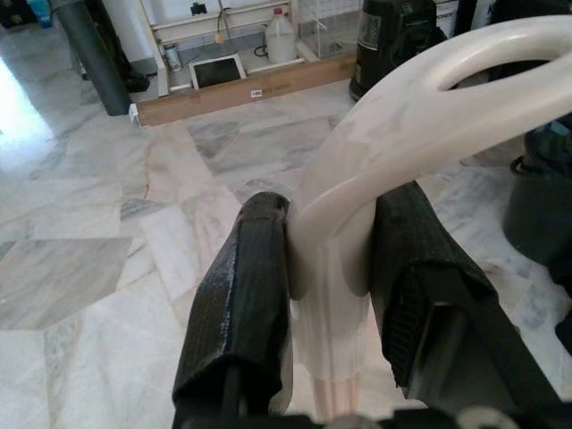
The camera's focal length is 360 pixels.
**Question:** Give me the depth of pixel 501,105.
**Answer:** Around 0.092 metres.

**Question:** Order pixel 147,307 and pixel 280,231 by distance to the camera: which is closest?
**Answer:** Looks like pixel 280,231.

**Question:** distance from pixel 501,105 to pixel 147,307?
**Answer:** approx 0.951 metres

**Question:** Which of pixel 55,383 and pixel 463,194 is at the greater distance from the camera?
**Answer:** Pixel 463,194, by depth.

**Question:** Are the camera and pixel 194,265 separated by more than 0.8 metres?
**Answer:** Yes

**Question:** Range to pixel 524,330?
**Answer:** That's 0.768 metres.

